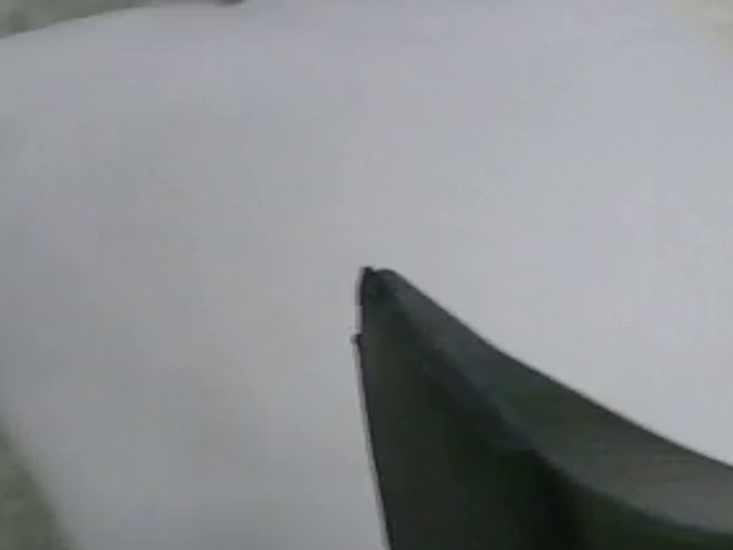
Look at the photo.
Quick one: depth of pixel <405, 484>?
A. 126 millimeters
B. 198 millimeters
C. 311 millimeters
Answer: A.
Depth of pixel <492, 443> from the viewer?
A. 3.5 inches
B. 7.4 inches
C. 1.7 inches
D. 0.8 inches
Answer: A.
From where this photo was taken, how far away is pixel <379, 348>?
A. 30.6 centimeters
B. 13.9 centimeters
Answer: B.
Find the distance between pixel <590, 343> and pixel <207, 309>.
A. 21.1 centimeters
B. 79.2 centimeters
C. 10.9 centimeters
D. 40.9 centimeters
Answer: C.
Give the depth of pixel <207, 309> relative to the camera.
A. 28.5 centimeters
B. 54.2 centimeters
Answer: A.
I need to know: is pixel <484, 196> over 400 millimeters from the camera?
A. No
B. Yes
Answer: A.
